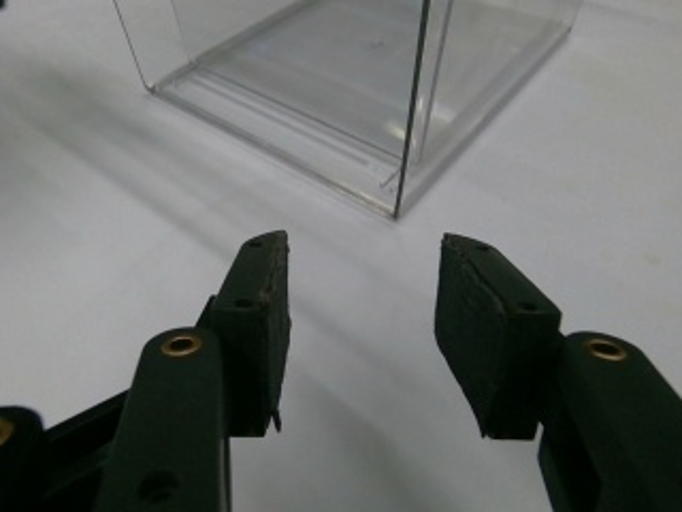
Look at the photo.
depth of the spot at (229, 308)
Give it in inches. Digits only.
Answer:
2.9
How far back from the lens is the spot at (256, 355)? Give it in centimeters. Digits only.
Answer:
7.3
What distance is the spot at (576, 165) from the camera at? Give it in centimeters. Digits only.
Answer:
21.0
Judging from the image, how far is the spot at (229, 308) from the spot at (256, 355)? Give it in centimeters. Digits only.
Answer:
0.9
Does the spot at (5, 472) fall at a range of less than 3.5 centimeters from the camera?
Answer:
no
